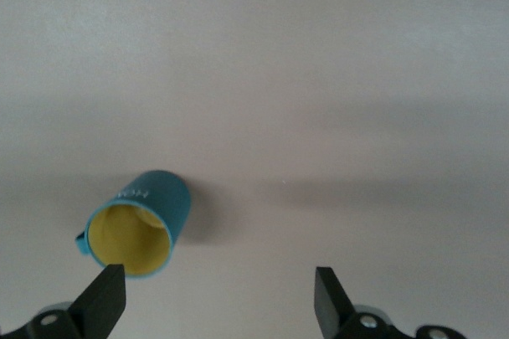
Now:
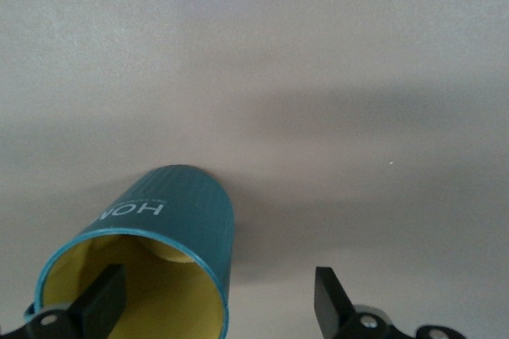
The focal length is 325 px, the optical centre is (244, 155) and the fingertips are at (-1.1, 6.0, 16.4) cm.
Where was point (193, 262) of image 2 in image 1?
[163, 228]
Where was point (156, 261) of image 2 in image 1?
[144, 226]
